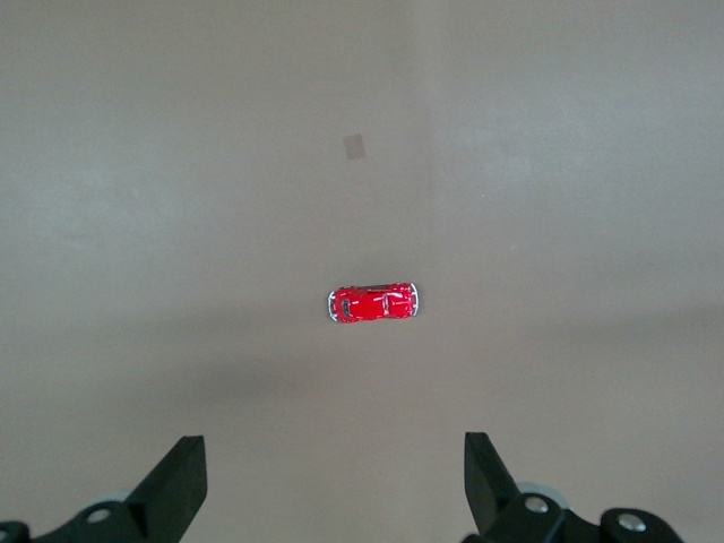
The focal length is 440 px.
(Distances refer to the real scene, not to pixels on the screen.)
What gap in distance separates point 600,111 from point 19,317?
0.820 m

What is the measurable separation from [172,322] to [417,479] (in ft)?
1.342

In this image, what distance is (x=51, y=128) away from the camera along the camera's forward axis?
56.4 cm

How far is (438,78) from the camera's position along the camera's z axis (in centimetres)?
54.8

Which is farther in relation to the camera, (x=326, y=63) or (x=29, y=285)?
(x=29, y=285)

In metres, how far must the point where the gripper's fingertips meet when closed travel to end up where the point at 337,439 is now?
0.486

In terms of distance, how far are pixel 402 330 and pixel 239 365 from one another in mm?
230

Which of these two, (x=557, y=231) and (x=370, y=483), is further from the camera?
(x=370, y=483)

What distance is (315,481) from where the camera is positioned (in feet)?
2.061

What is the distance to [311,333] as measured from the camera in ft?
1.962

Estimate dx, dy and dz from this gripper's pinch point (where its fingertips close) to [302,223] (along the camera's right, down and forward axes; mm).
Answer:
(-72, -132, 413)

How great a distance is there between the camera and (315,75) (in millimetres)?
550

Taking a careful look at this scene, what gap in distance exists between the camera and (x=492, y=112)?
0.553m

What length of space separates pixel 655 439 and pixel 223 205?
67.7 cm

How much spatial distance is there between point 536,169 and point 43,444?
78.4cm

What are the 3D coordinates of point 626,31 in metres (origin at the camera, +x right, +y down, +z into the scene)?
(0.322, -0.303, 0.537)

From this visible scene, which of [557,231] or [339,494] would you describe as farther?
[339,494]

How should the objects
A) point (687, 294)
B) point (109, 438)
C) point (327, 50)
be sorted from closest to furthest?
point (327, 50), point (687, 294), point (109, 438)

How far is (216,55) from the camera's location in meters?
0.549

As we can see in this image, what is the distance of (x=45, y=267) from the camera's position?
590 mm

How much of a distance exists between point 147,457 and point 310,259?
37.4 cm

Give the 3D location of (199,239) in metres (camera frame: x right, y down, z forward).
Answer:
(-0.221, -0.049, 0.582)

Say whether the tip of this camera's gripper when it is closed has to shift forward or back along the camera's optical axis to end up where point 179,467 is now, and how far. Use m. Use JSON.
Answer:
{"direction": "back", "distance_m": 0.035}

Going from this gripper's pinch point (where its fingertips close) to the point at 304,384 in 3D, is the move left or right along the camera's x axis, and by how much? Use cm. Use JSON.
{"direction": "left", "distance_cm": 7.4}

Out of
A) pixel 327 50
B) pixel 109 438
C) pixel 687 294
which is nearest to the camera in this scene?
pixel 327 50

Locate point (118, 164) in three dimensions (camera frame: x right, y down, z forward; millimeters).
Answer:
(-324, -146, 570)

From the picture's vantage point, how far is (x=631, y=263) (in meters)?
0.577
